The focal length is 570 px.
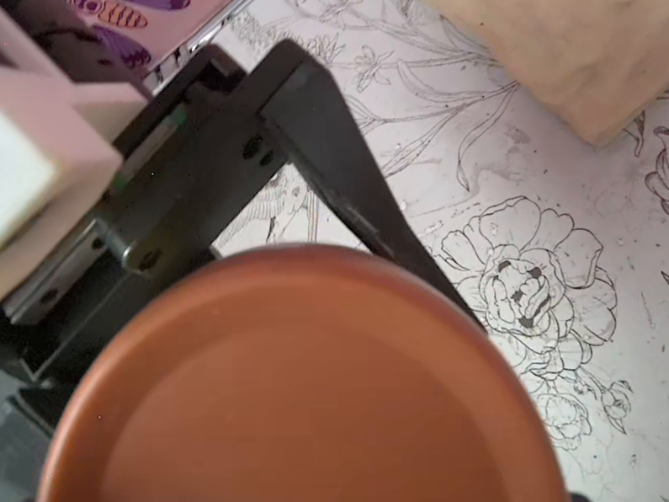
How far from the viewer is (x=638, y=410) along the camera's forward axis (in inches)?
12.56

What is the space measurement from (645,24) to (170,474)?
38.3 cm

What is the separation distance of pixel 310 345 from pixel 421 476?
23 millimetres

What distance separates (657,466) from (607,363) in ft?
0.167

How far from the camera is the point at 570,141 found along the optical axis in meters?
0.369

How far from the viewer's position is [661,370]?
1.045ft

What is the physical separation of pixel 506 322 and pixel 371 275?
297 millimetres

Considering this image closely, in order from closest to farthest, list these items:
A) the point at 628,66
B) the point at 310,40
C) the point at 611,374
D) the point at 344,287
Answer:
1. the point at 344,287
2. the point at 611,374
3. the point at 628,66
4. the point at 310,40

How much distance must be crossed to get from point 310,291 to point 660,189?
321mm

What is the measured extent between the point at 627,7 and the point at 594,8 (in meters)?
0.019

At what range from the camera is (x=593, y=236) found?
13.74 inches

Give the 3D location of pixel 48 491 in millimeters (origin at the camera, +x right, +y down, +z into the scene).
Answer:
(-43, 33, 84)

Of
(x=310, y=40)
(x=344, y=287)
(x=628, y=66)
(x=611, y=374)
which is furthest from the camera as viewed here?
(x=310, y=40)

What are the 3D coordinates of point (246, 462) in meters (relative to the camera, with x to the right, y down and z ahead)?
(-0.013, 0.029, 0.085)

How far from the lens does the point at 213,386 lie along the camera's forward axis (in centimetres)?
8.4

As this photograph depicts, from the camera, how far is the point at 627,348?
0.328m

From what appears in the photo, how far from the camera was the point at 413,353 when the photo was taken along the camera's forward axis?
8.4cm

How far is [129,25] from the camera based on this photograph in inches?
23.92

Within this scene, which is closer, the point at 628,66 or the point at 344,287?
the point at 344,287

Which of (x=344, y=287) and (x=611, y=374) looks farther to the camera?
(x=611, y=374)

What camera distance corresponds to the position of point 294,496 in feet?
0.278

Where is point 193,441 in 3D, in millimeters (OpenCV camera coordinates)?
(-21, 26, 84)

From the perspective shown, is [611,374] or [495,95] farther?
[495,95]
